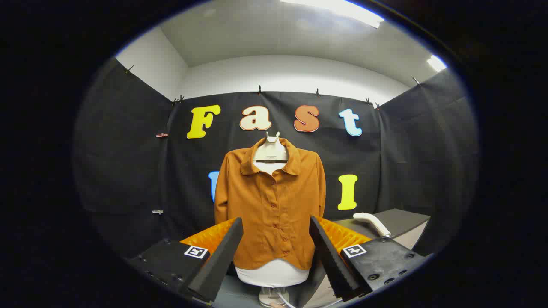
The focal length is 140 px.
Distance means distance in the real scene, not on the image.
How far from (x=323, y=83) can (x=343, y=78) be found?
33.5 cm

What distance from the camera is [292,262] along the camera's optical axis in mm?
404

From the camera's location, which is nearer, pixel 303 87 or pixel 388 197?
pixel 388 197

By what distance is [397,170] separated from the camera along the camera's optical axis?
0.816 m

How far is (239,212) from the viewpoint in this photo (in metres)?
0.481

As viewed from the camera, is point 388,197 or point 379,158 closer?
point 388,197

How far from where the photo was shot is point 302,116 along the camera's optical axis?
3.292 ft

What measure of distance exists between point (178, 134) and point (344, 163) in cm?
134.4

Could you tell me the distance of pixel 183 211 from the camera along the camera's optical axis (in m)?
0.849

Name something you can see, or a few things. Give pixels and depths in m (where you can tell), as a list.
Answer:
- dark table [406, 218]
- white post [272, 295]
- white garment steamer [371, 222]: 0.418 m
- white torso form [274, 273]
- orange-brown buttoned shirt [274, 205]: 0.493 m

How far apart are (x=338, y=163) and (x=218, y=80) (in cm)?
143.8

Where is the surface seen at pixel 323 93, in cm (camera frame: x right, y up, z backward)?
(41.7, 68.2, -108.3)

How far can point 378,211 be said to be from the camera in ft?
2.897

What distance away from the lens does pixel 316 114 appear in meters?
1.006

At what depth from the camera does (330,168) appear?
966 mm

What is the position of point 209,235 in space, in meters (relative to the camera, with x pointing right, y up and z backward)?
(-0.059, -0.076, -0.096)

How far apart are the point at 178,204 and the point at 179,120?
0.799 meters
